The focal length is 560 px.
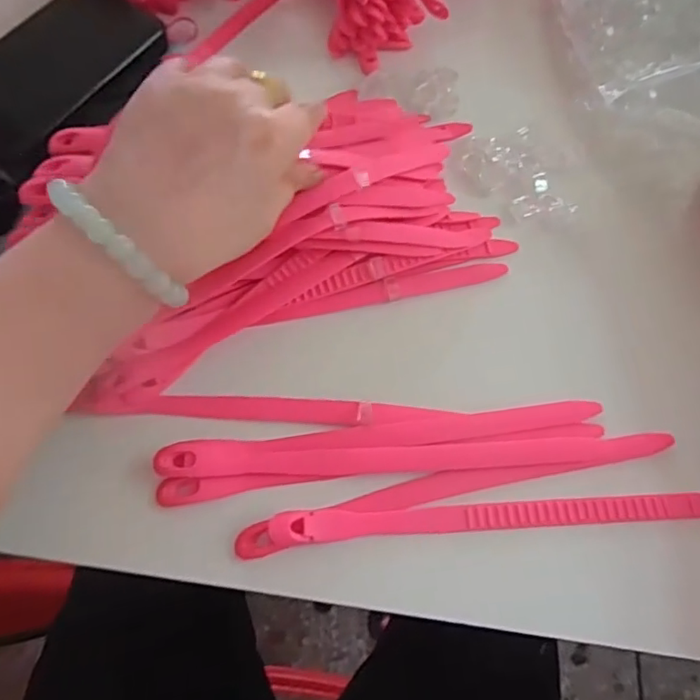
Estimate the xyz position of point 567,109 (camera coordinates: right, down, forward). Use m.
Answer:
(0.163, -0.181, 0.391)

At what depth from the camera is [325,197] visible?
305 millimetres

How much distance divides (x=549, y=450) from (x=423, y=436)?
0.07 m

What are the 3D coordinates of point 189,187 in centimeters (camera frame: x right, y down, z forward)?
(-6.4, -6.6, 22.3)

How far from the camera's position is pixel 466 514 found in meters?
0.28

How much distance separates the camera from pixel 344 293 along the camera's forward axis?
0.33 metres

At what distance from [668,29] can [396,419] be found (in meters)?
0.38

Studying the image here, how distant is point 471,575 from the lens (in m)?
0.27

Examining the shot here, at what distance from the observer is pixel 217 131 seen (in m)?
0.23

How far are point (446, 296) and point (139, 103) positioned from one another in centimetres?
20.5

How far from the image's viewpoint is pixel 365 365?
0.35 metres

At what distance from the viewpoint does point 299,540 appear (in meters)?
0.27

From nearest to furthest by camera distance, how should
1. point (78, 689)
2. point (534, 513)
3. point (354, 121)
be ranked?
point (534, 513)
point (354, 121)
point (78, 689)

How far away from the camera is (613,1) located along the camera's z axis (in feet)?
1.28

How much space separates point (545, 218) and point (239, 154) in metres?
0.21

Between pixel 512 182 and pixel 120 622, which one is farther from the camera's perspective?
pixel 120 622

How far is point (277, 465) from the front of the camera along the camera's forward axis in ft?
0.94

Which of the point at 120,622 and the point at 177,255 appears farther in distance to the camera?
the point at 120,622

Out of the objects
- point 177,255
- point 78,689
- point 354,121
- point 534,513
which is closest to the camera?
point 177,255

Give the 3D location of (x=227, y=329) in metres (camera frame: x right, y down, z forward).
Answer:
(-0.067, -0.013, 0.316)

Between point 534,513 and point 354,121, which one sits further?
point 354,121

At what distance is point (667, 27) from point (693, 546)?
1.236 ft

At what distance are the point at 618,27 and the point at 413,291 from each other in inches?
10.91
